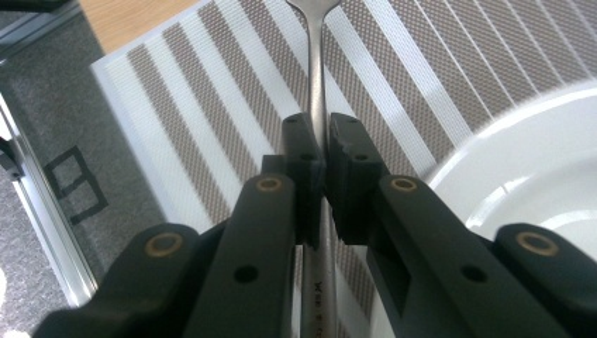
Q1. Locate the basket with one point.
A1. Not visible.

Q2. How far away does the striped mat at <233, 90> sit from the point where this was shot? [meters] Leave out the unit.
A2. 0.158

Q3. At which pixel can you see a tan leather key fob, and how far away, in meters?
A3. Not found.

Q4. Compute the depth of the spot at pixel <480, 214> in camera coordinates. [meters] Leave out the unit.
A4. 0.129

